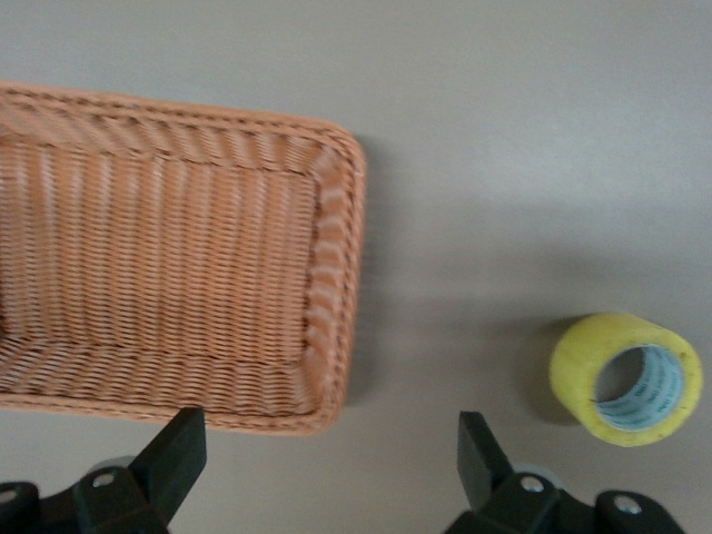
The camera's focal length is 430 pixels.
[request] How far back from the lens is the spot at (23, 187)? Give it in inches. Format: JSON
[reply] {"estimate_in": 14.1}
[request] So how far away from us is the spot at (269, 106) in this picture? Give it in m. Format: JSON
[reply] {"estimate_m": 0.357}
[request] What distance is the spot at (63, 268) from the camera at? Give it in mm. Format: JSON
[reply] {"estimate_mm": 373}
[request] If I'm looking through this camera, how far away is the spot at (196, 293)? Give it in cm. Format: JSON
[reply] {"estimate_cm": 38.0}
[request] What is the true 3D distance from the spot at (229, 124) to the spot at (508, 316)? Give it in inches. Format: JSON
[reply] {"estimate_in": 11.4}
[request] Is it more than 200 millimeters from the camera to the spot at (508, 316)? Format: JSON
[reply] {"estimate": true}
